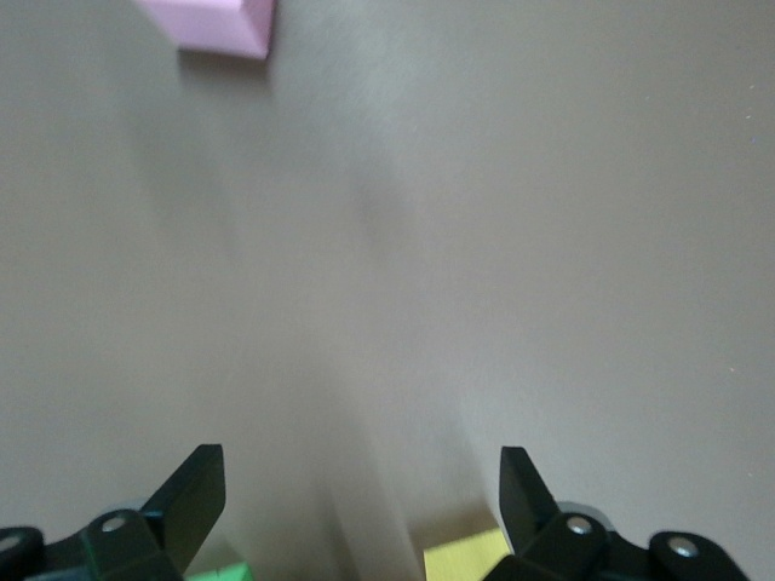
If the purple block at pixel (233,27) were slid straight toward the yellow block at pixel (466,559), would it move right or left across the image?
Right

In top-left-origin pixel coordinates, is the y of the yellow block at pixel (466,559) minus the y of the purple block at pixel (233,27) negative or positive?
Positive

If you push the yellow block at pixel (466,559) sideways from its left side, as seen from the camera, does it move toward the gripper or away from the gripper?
Away from the gripper

